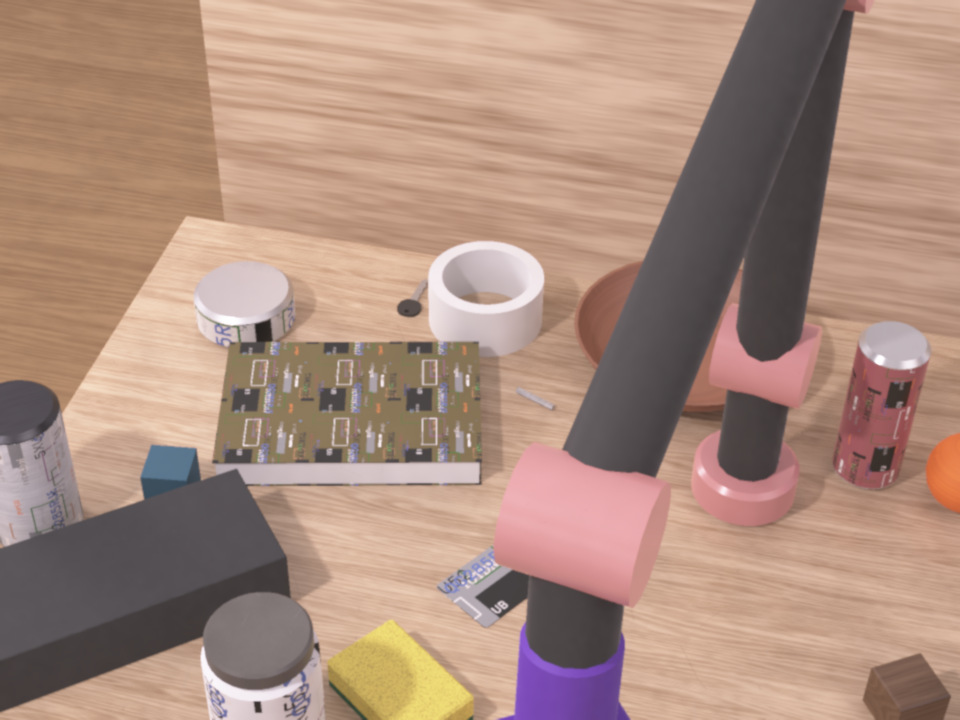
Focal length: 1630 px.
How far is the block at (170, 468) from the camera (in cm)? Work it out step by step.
Actual size ≈ 4.2 cm
Edges: (141, 473), (198, 464)
Size in pixels = sqrt((198 - 141)^2 + (473 - 464)^2) = 58 px
Distance = focal length * actual size / size in pixels = 1630 * 4.2 / 58 = 118.0 cm
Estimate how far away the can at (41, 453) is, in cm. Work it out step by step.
Actual size ≈ 11.2 cm
Edges: (41, 384), (41, 533)
Size in pixels = 533 - 384 = 149 px
Distance = focal length * actual size / size in pixels = 1630 * 11.2 / 149 = 122.5 cm
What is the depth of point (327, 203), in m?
1.63
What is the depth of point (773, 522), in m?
1.25
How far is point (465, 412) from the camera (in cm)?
129.9
